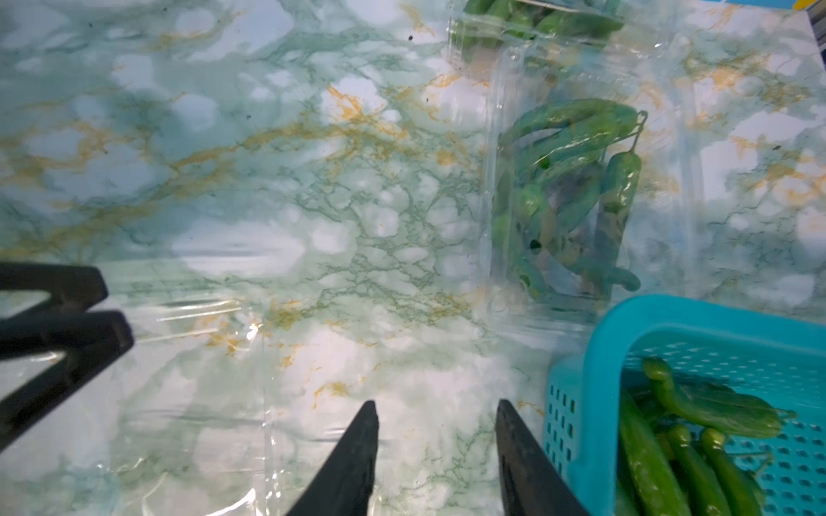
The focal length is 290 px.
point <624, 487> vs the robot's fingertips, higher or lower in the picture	lower
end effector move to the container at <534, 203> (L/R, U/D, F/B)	right by 6.6cm, up by 3.2cm and forward by 11.5cm
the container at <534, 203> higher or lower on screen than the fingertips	higher
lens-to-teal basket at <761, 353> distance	12.7cm
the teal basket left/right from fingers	right by 14.7cm
